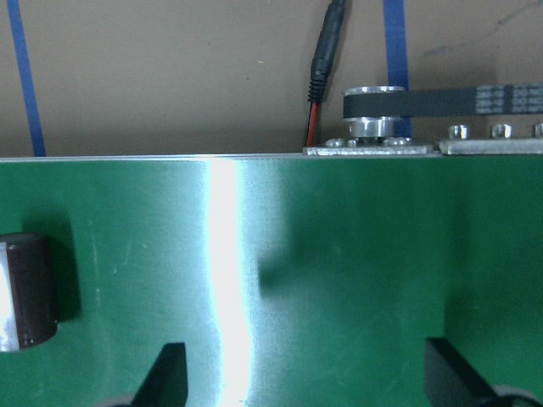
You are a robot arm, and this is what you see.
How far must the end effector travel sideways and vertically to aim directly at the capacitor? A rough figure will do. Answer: That's 132 mm left and 4 mm up.
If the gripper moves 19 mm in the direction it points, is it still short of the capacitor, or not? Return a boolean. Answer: True
